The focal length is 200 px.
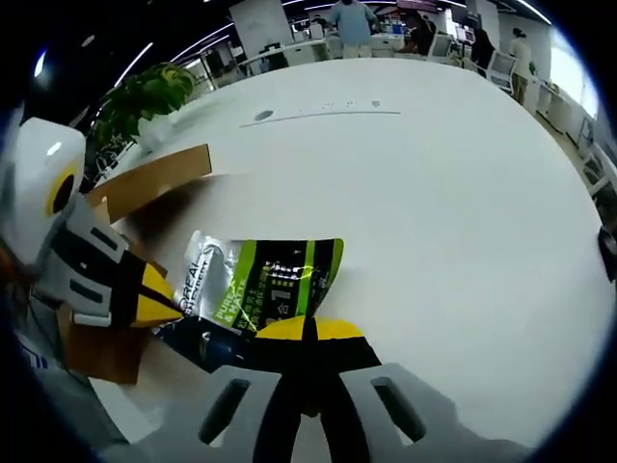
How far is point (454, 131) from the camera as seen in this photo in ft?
0.688

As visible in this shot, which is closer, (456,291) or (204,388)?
(204,388)

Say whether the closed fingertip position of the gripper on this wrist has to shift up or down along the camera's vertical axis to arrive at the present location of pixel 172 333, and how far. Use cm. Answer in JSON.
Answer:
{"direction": "down", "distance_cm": 3.8}

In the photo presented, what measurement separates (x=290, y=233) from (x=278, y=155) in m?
0.126

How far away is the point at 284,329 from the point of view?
0.088 meters

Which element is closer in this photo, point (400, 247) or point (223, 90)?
point (400, 247)

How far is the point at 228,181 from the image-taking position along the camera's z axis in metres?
0.243

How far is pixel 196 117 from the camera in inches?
21.44

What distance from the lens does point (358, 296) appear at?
5.14 inches

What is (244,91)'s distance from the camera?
0.564 meters

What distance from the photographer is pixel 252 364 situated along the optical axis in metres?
0.062

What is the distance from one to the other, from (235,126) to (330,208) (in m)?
0.308

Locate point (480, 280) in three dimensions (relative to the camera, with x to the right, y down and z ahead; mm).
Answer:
(129, 39, 109)

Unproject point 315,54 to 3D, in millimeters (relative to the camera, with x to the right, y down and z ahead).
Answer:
(85, -2414, 2061)

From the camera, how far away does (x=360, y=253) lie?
14.9 cm

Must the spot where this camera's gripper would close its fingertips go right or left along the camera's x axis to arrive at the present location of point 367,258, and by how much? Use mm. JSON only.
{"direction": "right", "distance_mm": 32}

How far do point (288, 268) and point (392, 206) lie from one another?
0.333 feet

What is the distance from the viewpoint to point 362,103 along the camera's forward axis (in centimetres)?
29.4

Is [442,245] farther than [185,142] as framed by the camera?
No

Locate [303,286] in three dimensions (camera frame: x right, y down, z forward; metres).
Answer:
(-0.004, 0.041, 0.136)

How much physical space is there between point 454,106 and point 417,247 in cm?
32.3

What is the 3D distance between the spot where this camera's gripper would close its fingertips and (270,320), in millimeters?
41

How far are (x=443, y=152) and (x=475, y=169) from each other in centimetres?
4.4

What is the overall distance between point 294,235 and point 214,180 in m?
0.162

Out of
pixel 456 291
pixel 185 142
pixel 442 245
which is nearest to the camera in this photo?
pixel 456 291

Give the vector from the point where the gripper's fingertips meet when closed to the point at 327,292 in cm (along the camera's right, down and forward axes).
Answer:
(0.1, -1.2, 0.4)

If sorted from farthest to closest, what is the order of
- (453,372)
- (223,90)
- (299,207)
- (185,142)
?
(223,90) > (185,142) > (299,207) > (453,372)
